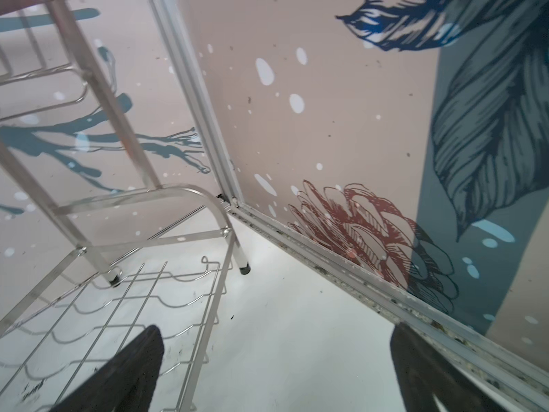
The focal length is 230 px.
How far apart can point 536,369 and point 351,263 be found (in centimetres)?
21.1

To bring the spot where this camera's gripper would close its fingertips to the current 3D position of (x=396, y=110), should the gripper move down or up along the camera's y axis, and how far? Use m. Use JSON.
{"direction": "up", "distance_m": 0.131}

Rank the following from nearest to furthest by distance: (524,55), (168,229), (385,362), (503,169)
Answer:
1. (524,55)
2. (503,169)
3. (385,362)
4. (168,229)

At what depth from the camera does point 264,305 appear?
30.2 cm

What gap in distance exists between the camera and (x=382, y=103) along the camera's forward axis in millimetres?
214

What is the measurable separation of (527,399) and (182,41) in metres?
0.614

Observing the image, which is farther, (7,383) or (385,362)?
(7,383)

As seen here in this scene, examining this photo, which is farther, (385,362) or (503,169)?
(385,362)

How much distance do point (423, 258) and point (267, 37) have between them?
1.004ft

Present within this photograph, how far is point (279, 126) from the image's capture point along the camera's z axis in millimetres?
340

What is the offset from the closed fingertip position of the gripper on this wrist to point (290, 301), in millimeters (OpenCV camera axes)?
(20, 65, 204)

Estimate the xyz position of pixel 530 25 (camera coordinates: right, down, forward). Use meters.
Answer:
(0.149, -0.098, 0.130)

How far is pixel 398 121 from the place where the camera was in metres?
0.212

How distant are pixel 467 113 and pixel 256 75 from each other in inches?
9.70

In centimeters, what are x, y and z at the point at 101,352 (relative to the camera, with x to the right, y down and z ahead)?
(-22.3, 17.6, 30.3)

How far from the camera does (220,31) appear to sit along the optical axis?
0.327 meters

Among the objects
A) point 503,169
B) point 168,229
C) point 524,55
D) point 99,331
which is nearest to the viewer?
point 524,55

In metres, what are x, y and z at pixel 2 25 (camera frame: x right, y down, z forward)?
(-0.363, -0.226, 0.310)

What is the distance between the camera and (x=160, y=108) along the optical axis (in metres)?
0.455

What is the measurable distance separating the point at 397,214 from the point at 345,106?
0.130 m

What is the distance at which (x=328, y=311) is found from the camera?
0.909 feet

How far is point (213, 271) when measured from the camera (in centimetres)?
37.0

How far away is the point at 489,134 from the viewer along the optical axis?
0.170 meters

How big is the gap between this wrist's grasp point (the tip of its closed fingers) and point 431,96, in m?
0.203

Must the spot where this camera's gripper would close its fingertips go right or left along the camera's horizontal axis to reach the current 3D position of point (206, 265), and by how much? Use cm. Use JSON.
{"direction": "left", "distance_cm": 11.1}

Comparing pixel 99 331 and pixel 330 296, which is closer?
pixel 330 296

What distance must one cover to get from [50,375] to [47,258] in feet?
0.665
